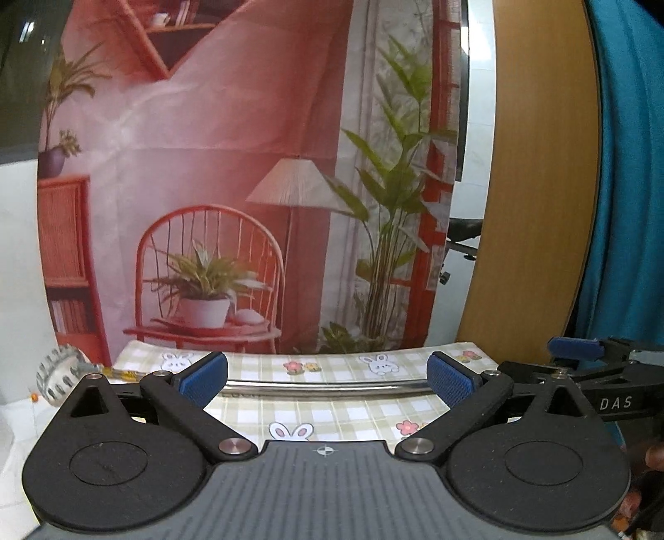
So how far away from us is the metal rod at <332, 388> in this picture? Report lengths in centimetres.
56.3 centimetres
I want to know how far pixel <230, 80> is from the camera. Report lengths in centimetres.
62.7 centimetres
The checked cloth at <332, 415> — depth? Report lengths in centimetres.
52.0 centimetres
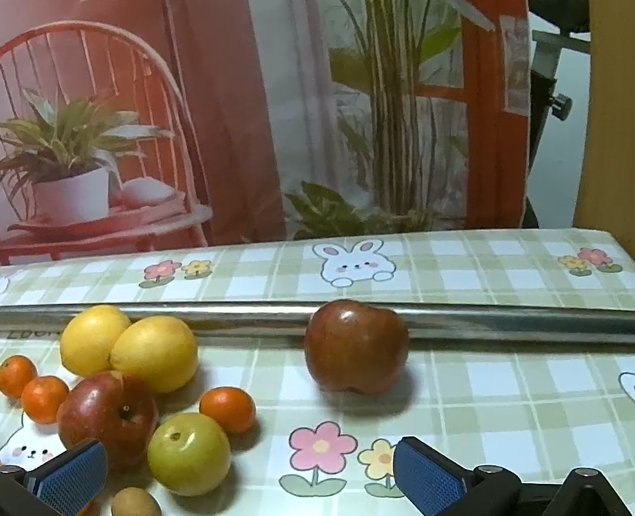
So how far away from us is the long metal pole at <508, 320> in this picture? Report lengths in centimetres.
30.4 centimetres
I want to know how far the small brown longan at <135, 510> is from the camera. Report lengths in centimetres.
19.3 centimetres
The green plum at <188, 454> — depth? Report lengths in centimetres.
20.9 centimetres
